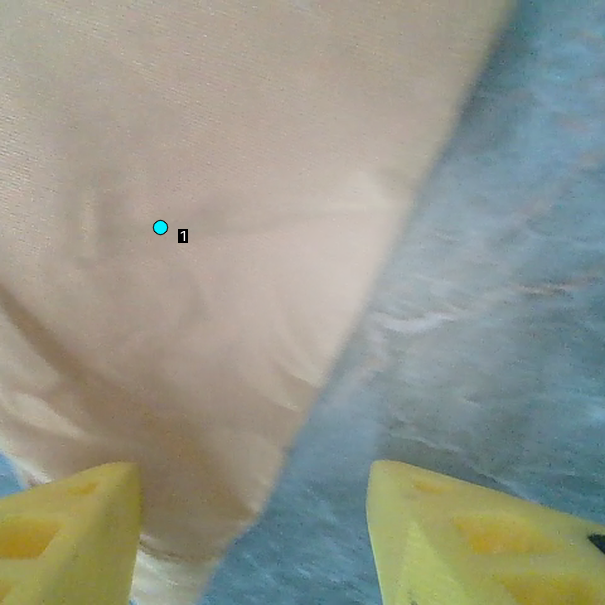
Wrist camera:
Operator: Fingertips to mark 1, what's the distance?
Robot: 0.052 m
